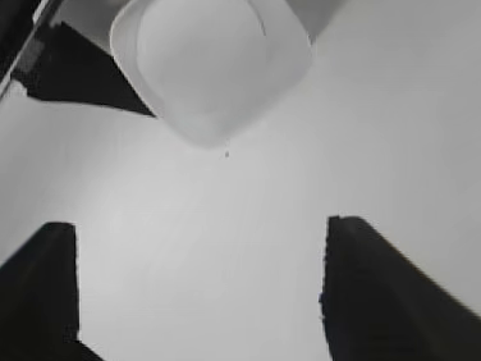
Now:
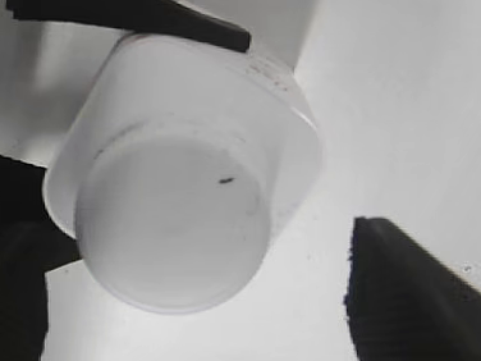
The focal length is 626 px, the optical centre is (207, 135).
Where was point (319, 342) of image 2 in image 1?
[250, 292]
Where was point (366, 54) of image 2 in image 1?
[370, 65]
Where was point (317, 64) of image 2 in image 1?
[331, 59]
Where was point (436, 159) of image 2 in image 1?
[396, 171]
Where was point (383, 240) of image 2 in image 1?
on the gripper
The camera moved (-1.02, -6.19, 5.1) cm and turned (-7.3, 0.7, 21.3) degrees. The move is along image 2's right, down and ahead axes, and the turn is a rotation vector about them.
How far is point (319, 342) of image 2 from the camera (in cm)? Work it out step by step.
Same point in image 1: (250, 292)
Lens distortion: small
Corrected for the turn = (250, 292) rotated by (7.3, -0.7, -21.3) degrees = (280, 187)
Shift in y = 187 - 342 = -155 px
Pixels from centre = 187 - 135 = 52 px
Depth = (focal length · move down - pixels from centre · move ahead) / shift = (626 · (-6.19) - 52 · 5.1) / (-155) = (-3874.94 - 265.2) / (-155) = -4140.14 / (-155) = 26.7 cm
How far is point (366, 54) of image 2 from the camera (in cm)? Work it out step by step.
Same point in image 1: (370, 65)
Lens distortion: small
Corrected for the turn = (370, 65) rotated by (7.3, -0.7, -21.3) degrees = (314, -70)
Shift in y = -70 - 54 = -124 px
Pixels from centre = -70 - 135 = -205 px
Depth = (focal length · move down - pixels from centre · move ahead) / shift = (626 · (-6.19) - (-205) · 5.1) / (-124) = (-3874.94 - (-1045.5)) / (-124) = -2829.44 / (-124) = 22.8 cm
